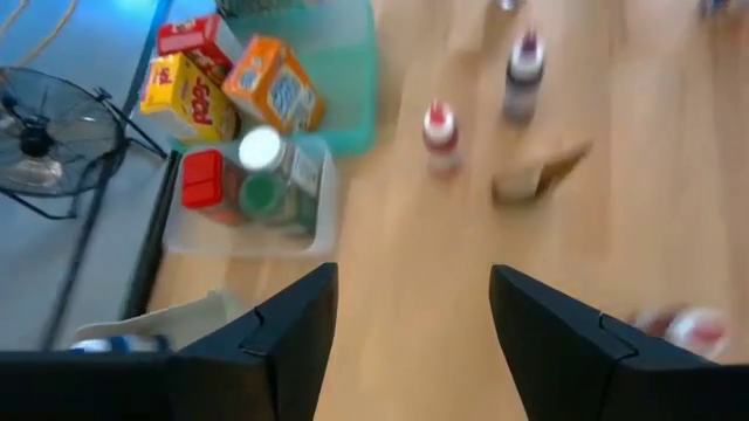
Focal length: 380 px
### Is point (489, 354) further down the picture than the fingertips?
Yes.

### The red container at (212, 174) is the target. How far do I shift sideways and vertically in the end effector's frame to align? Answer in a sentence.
Move the gripper 19.1 centimetres to the left and 4.4 centimetres down.

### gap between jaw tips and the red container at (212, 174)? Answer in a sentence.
Measured at the fingertips, my distance to the red container at (212, 174) is 36.0 centimetres.

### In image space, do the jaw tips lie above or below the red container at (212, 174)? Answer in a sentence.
The jaw tips appear below the red container at (212, 174) in the picture.

